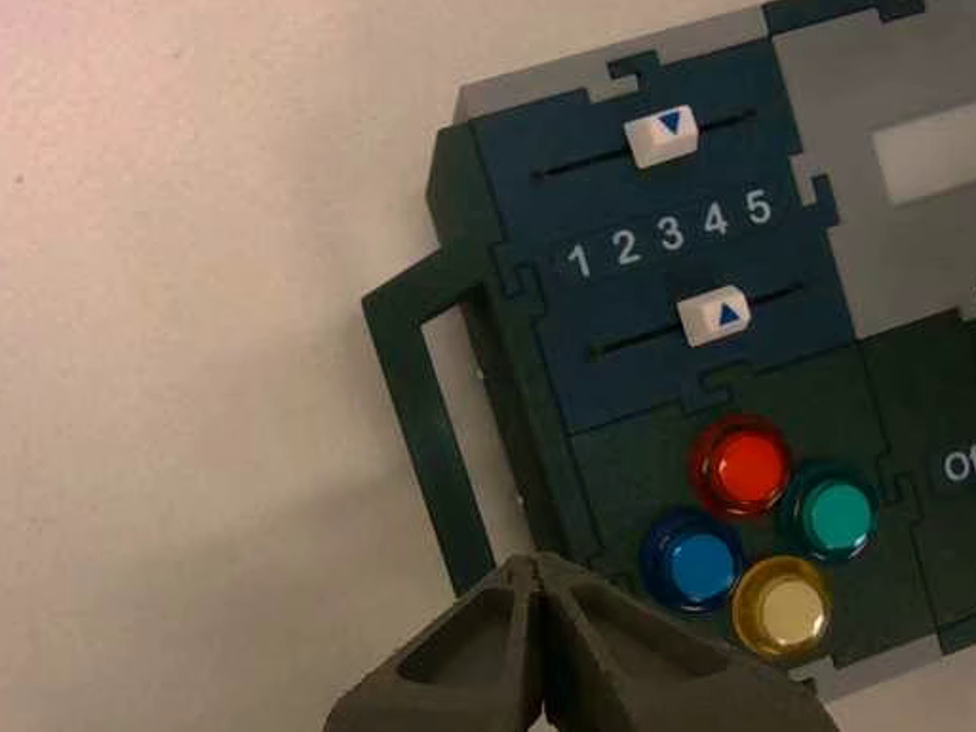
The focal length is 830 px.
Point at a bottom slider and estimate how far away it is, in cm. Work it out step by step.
Location: (716, 316)
Opposite edges: (681, 326), (748, 304)
Apparent size = √((748 − 681)² + (326 − 304)²) = 71 px
True size ≈ 2.0 cm
Depth = focal length × true size / apparent size = 830 × 2.0 / 71 = 23.4 cm
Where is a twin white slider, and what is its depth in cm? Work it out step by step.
Location: (663, 137)
Opposite edges: (630, 147), (697, 126)
Apparent size = √((697 − 630)² + (147 − 126)²) = 70 px
True size ≈ 2.0 cm
Depth = focal length × true size / apparent size = 830 × 2.0 / 70 = 23.7 cm
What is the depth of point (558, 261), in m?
0.25
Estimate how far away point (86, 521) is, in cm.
32.2
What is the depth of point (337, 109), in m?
0.33
